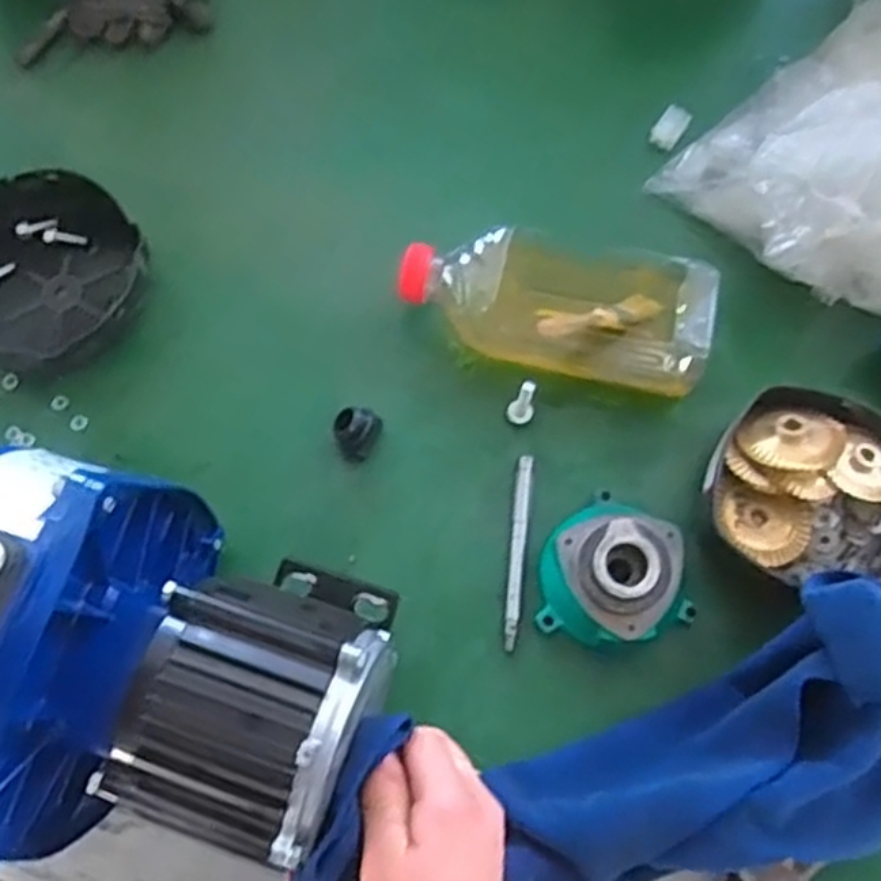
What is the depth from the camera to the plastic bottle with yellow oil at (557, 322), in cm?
66.8
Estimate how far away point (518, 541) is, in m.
0.640
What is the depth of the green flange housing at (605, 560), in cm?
62.1
